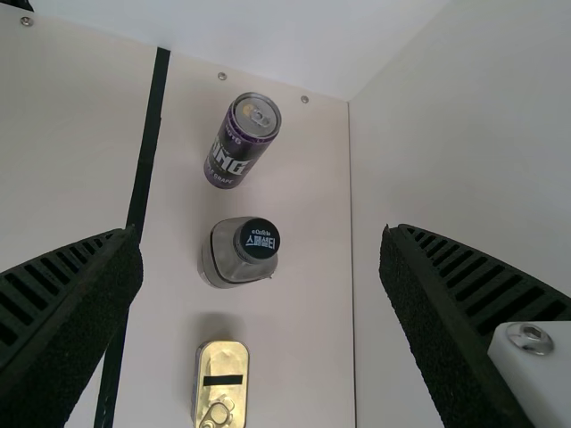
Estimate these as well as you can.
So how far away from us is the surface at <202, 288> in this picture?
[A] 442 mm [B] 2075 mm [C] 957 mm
A
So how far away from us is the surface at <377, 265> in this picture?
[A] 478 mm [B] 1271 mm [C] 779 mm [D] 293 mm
A
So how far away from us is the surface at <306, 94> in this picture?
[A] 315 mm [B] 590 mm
B
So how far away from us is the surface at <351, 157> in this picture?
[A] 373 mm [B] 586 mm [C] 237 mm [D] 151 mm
B
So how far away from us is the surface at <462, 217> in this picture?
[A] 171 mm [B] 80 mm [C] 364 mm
C
